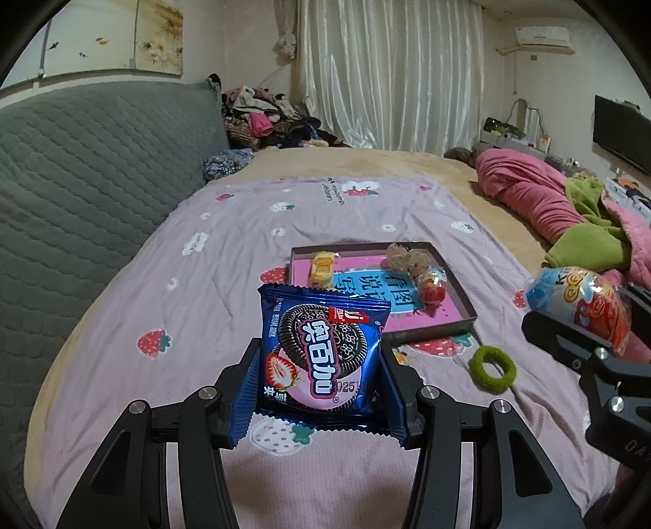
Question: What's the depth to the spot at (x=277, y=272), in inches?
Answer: 19.5

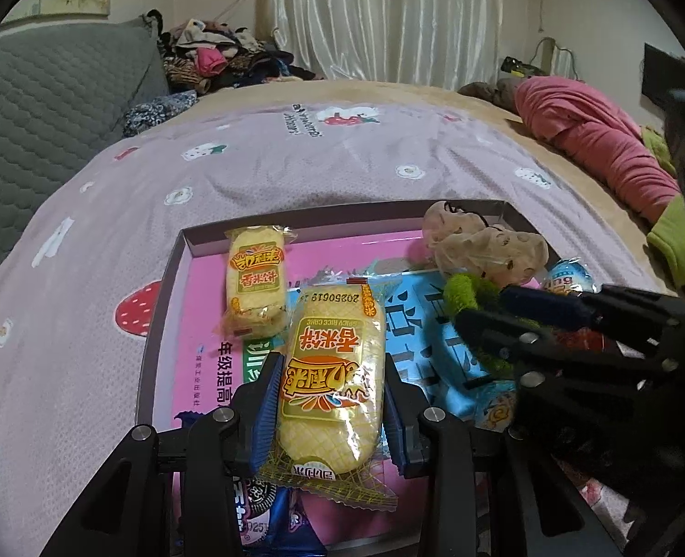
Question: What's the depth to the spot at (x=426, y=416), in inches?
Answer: 3.0

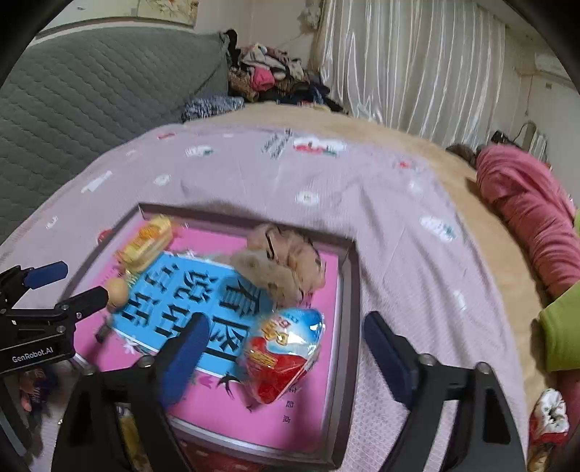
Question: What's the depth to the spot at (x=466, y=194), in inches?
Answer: 20.1

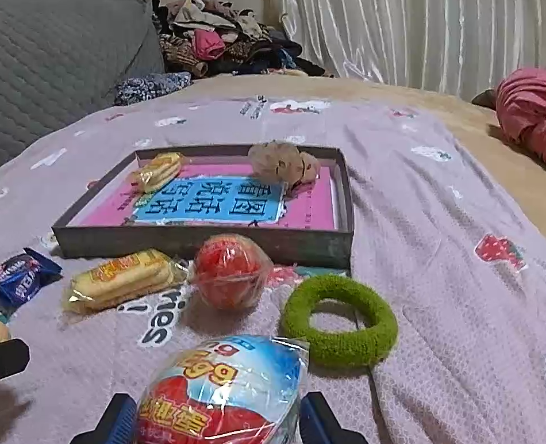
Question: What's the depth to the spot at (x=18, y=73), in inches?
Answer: 30.5

